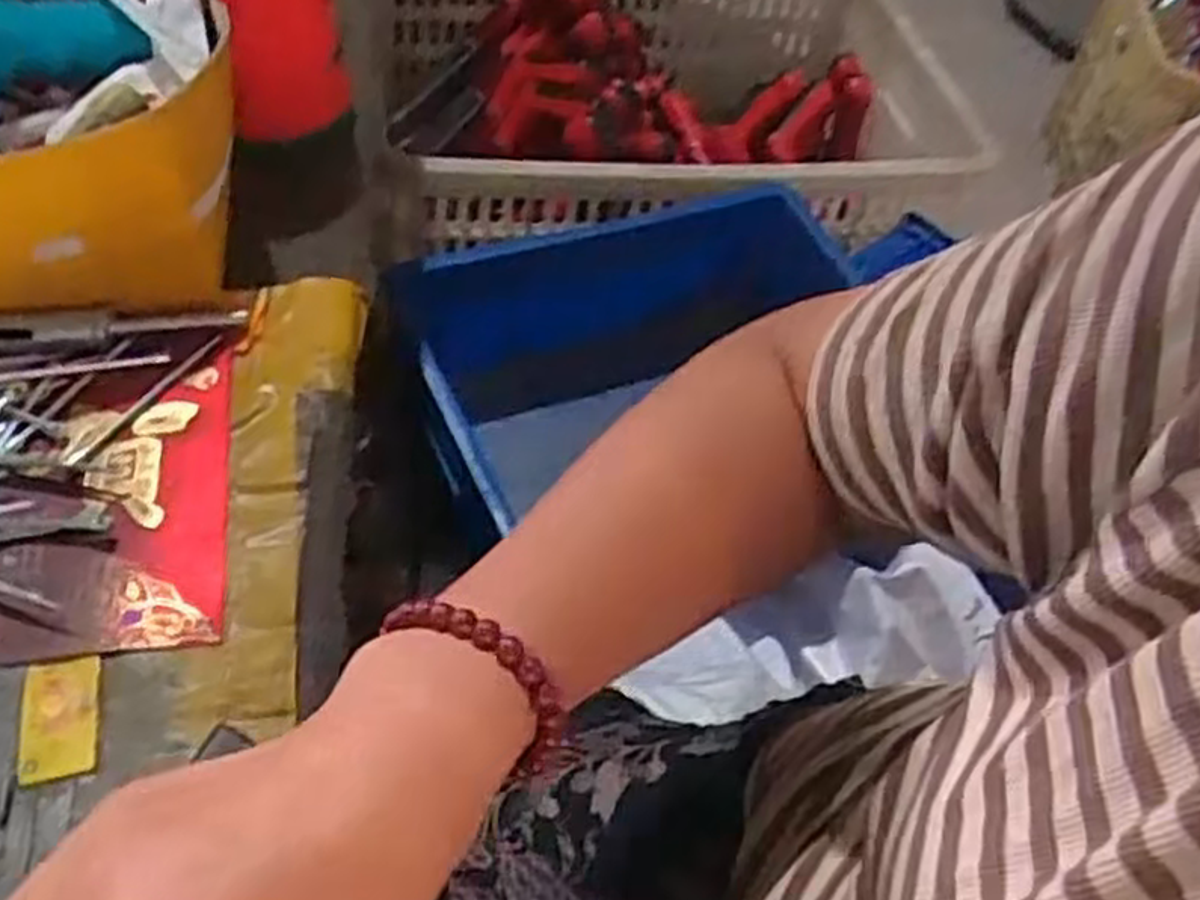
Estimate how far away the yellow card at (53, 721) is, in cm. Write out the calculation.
Endpoints: (60, 661), (54, 782)
Physical span ≈ 4.0 cm
Span in the image = √((60 - 54)² + (782 - 661)²) = 121 px
Focal length ≈ 1110 px
Depth = focal length × physical span / span in the image = 1110 × 4.0 / 121 = 36.7 cm
